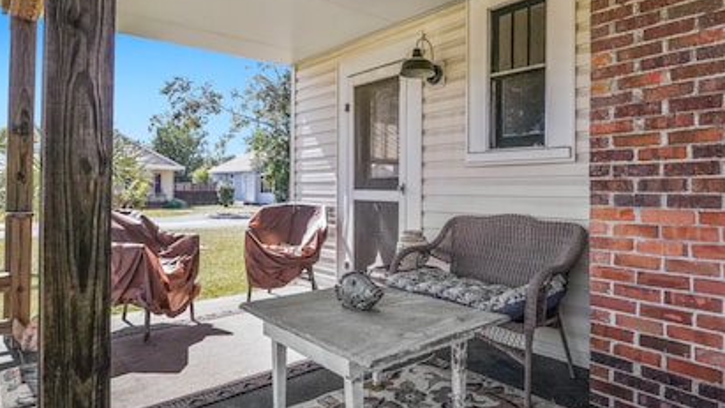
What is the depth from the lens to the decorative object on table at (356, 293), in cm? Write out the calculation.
Edges: (335, 290), (384, 290)
Real size across the line of sight ≈ 23.6 cm
Apparent size = 384 - 335 = 49 px
Focal length ≈ 460 px
Depth = focal length × real size / apparent size = 460 × 23.6 / 49 = 221.6 cm
